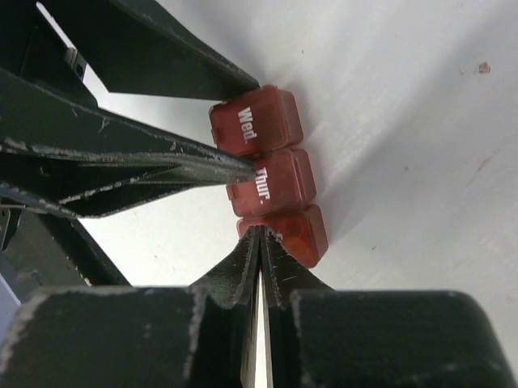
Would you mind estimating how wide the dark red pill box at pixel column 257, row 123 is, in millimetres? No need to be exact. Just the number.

28

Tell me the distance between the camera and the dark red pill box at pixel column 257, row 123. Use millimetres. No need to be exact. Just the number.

143

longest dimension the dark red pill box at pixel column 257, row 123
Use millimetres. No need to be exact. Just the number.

42

